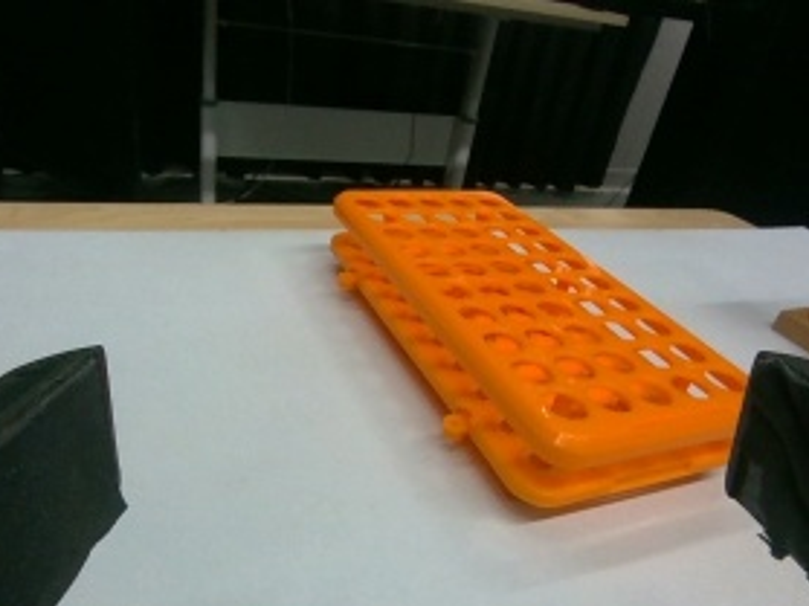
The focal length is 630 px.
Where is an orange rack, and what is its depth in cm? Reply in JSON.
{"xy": [590, 395], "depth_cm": 25.2}
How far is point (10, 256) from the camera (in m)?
0.370
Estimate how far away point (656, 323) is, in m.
0.316
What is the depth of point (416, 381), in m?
0.326
